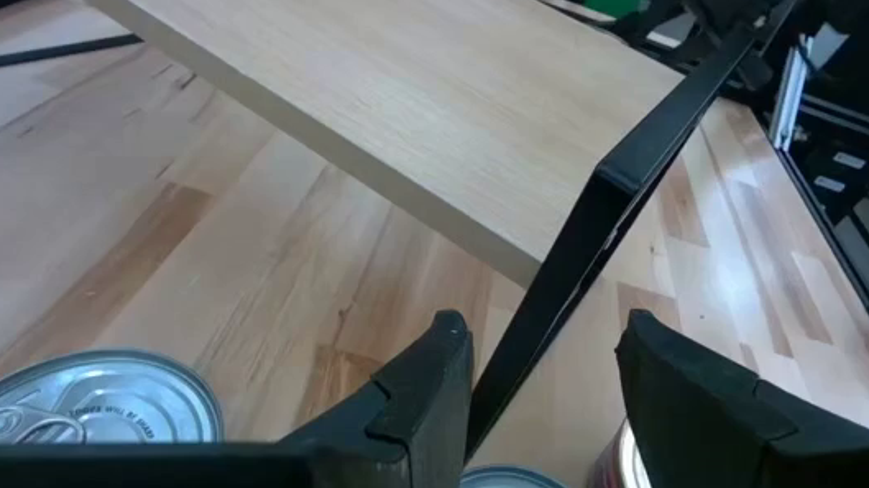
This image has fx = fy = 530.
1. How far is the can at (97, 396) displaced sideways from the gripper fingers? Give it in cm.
That's 16.8 centimetres to the left.
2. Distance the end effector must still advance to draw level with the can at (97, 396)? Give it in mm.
78 millimetres from the fingertips.
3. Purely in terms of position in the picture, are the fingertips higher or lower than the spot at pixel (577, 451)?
In the picture, the fingertips appear higher than the spot at pixel (577, 451).
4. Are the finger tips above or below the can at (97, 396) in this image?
In the image, the finger tips are above the can at (97, 396).
